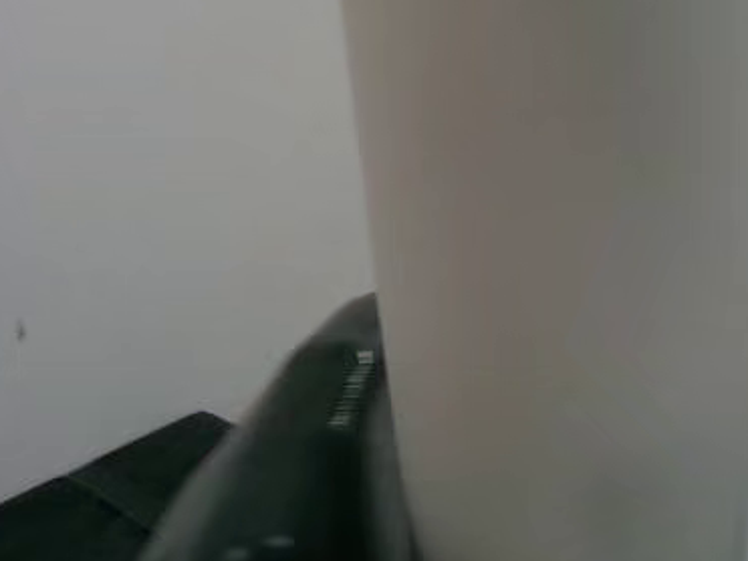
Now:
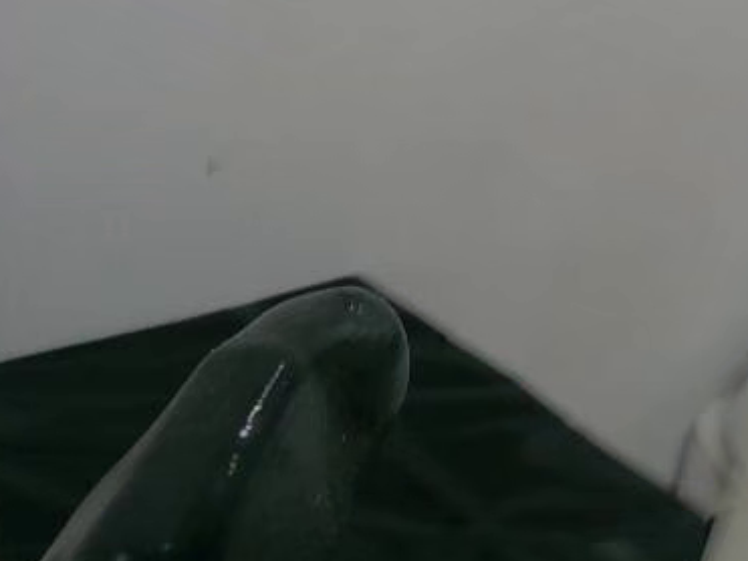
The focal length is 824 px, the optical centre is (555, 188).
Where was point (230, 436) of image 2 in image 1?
on the gripper
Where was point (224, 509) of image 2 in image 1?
on the gripper
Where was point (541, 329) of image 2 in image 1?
hidden
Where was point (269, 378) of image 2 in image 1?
on the gripper
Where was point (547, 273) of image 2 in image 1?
hidden
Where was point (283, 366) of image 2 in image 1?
on the gripper
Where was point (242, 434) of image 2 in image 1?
on the gripper
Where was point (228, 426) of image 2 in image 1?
on the gripper
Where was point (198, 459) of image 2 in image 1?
on the gripper
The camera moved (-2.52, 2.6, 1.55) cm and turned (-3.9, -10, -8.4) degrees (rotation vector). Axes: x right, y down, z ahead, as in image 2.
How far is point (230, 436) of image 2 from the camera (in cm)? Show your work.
Same point in image 1: it moves with the camera, so can't triangulate
Depth by eye ≈ 6.5 cm
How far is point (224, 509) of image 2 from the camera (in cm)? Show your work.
Same point in image 1: it moves with the camera, so can't triangulate
Depth by eye ≈ 6.0 cm
